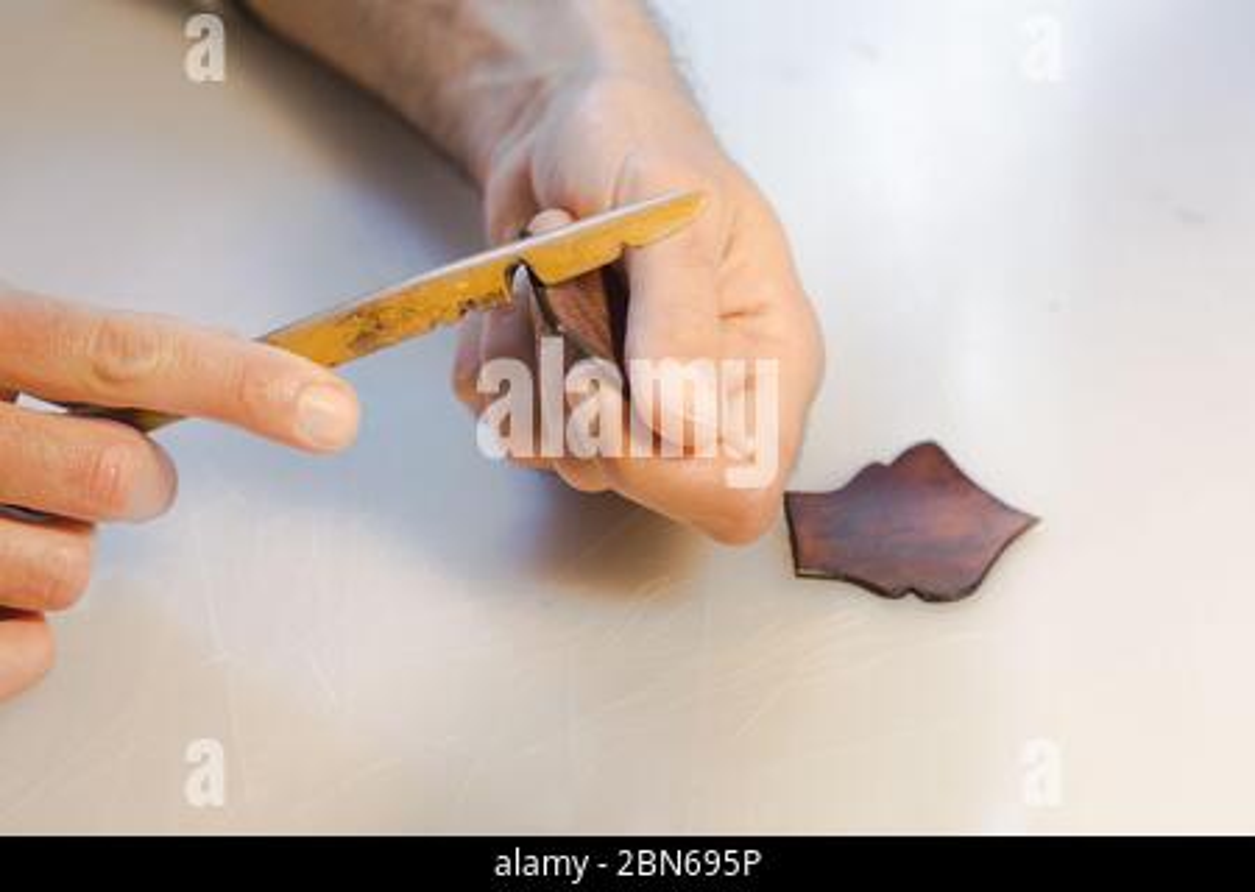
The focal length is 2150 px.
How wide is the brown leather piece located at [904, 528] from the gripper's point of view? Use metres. about 0.038 m
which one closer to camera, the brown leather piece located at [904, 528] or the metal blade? the metal blade
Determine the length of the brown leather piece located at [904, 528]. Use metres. about 0.066 m
